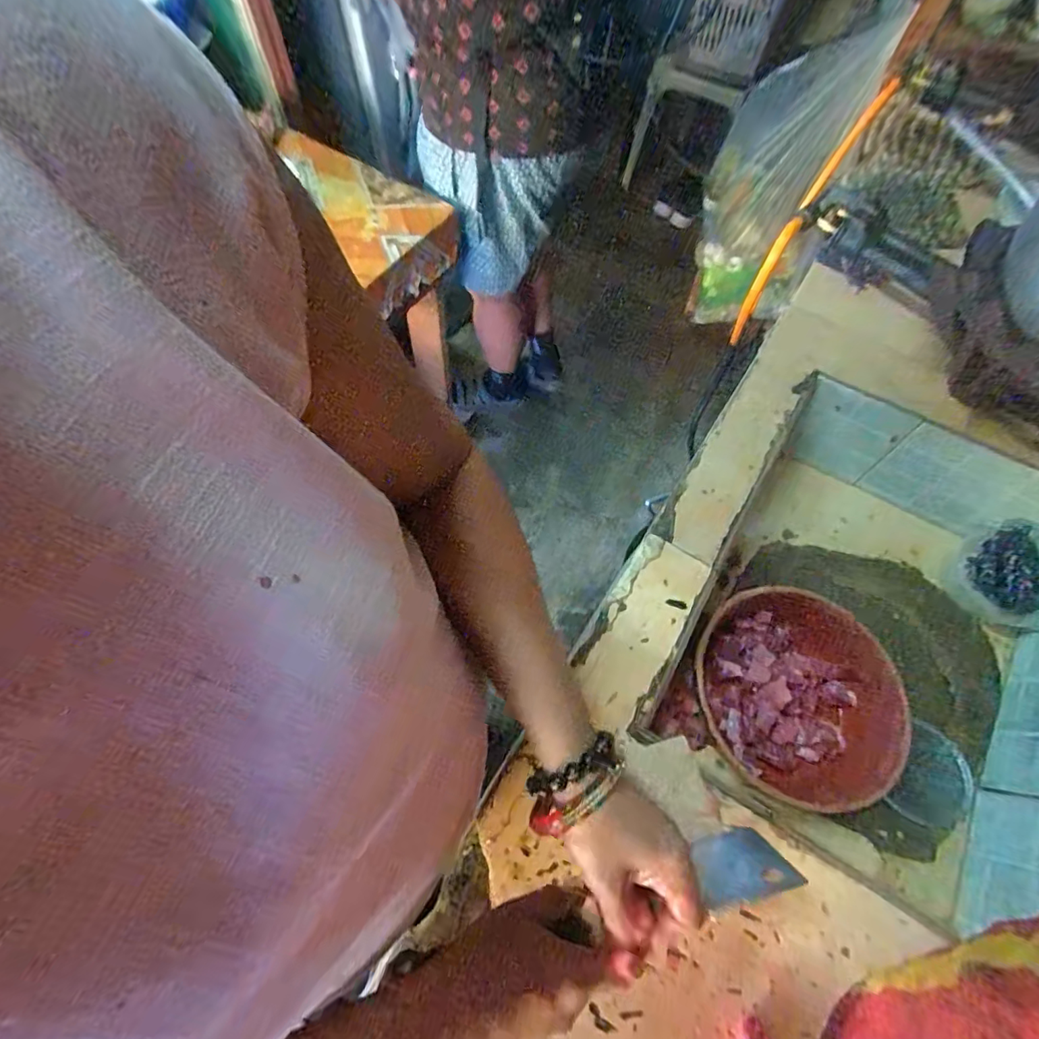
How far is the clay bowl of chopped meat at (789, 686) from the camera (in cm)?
53.4
